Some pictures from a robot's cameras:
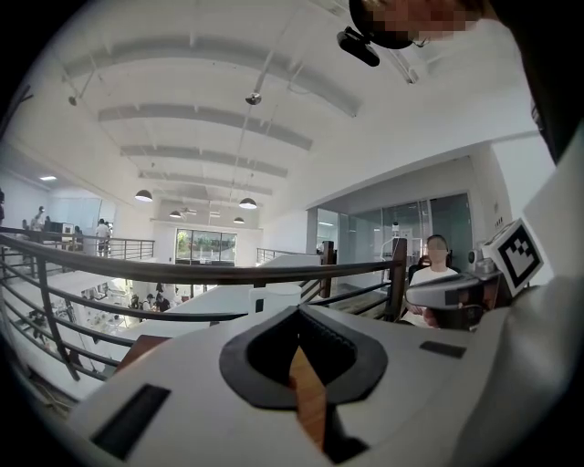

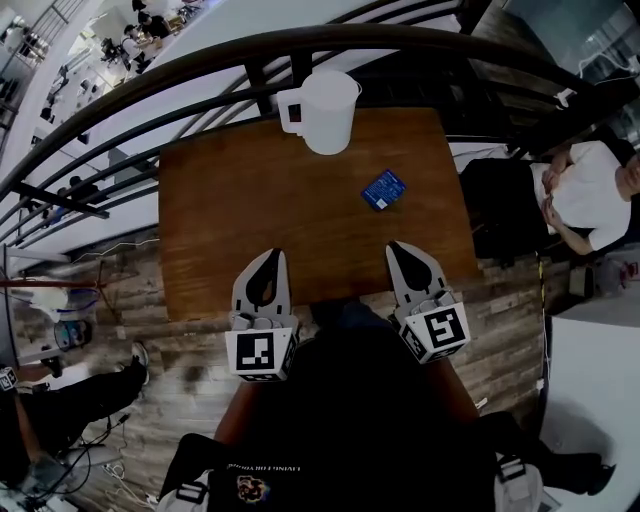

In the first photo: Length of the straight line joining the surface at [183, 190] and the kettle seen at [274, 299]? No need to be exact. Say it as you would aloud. Twenty-two feet.
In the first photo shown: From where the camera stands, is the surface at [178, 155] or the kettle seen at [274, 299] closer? The kettle seen at [274, 299].
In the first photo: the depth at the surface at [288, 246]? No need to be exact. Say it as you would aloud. Fifteen feet.
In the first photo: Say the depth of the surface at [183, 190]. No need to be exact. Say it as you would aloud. Fifteen feet.
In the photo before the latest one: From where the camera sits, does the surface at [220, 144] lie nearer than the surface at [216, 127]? No.
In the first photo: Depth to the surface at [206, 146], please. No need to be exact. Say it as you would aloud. Ten feet.
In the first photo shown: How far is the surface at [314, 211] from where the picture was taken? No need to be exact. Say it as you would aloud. Thirteen feet.
